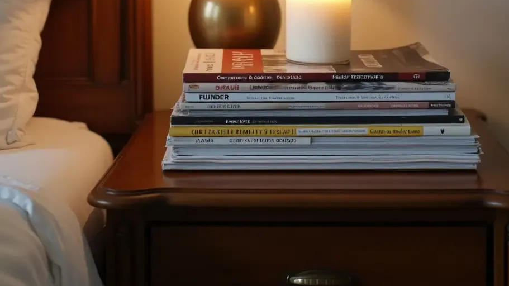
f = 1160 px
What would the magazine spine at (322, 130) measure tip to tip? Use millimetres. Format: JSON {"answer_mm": 296}
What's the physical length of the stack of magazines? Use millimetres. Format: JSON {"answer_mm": 290}
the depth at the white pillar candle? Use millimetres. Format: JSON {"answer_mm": 1209}
